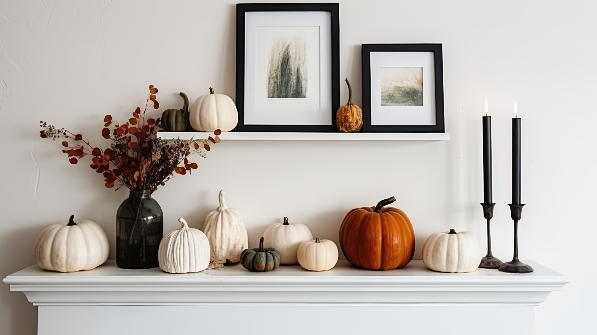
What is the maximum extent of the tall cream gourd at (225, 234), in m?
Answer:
Approximately 0.191 meters.
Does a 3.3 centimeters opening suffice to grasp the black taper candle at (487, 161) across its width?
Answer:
yes
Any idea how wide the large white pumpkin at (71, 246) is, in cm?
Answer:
Roughly 18.8 centimeters.
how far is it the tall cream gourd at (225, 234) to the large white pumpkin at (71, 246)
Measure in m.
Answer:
About 0.383 meters, straight-line.
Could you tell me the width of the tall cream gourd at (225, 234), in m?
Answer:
I'd put it at 0.107 meters.
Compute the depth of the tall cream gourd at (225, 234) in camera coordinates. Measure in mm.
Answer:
It's roughly 1556 millimeters from the lens.
